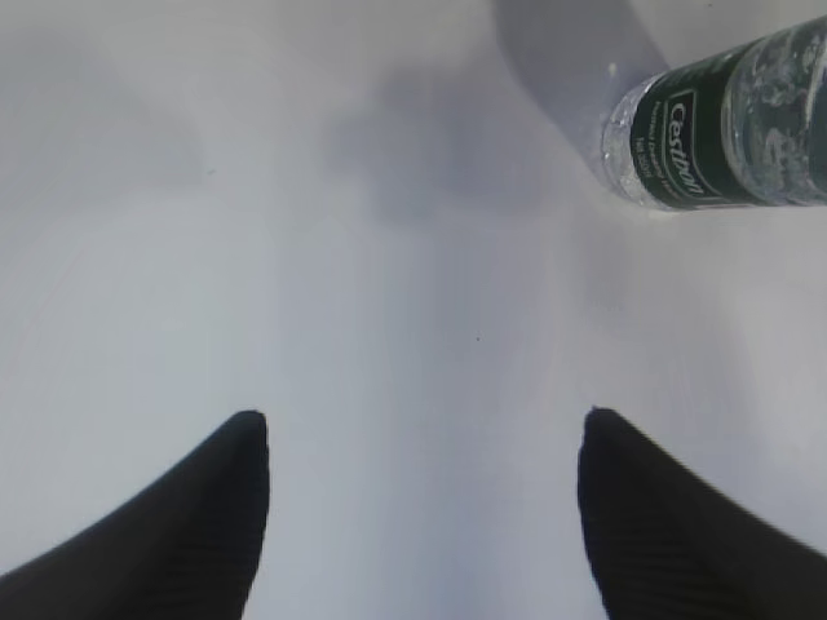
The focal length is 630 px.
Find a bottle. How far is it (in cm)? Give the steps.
Position in the image: (725, 129)
Edge pixels: (713, 56), (719, 206)
Apparent size = √((719 - 713)² + (206 - 56)²) = 150 px
True size ≈ 5.4 cm
Depth = focal length · true size / apparent size = 630 · 5.4 / 150 = 22.7 cm
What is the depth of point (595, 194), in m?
0.293
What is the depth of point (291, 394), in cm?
26.6
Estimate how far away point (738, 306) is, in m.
0.317
